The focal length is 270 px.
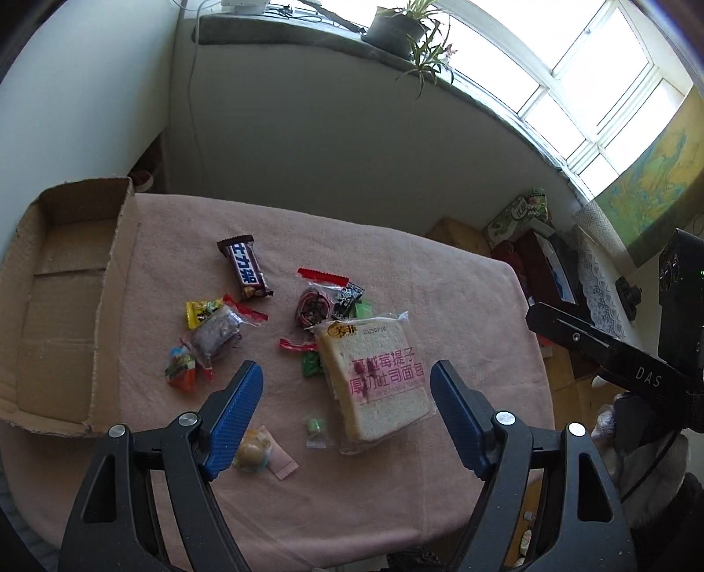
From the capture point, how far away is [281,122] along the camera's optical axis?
56.7 cm

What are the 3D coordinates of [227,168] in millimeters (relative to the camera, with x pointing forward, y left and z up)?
(660, 339, 352)

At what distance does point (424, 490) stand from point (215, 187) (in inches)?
34.17

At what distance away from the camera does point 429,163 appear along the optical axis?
711 millimetres

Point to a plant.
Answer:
(395, 26)

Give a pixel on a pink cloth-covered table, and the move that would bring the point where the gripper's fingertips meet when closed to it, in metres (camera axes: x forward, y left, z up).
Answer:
[395,263], offset (0.226, -0.065, 0.072)

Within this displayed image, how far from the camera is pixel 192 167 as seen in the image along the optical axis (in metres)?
0.64

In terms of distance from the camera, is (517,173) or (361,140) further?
(517,173)

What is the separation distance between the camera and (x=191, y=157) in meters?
0.61

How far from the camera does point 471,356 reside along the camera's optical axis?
328 millimetres

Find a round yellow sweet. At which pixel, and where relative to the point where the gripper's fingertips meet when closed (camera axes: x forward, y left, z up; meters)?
(251, 452), offset (0.051, 0.077, -0.095)

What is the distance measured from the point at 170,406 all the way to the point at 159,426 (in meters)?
0.02

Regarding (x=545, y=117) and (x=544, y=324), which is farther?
(x=545, y=117)

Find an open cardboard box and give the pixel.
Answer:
(58, 298)

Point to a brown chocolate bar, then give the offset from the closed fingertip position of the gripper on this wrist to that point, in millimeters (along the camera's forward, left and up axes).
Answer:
(243,265), offset (124, 102, 61)

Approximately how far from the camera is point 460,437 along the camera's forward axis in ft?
0.26

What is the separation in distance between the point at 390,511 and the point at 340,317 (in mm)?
215

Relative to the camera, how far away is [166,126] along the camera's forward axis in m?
0.51

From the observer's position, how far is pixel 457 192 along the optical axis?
2.668ft

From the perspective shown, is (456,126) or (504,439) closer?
(504,439)

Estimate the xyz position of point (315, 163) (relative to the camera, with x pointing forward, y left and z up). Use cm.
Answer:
(69.4, 8.8, 35.8)

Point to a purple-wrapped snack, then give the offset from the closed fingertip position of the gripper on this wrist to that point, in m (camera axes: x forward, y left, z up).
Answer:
[216,335], offset (0.069, 0.105, -0.001)

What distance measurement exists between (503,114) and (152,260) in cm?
105.4
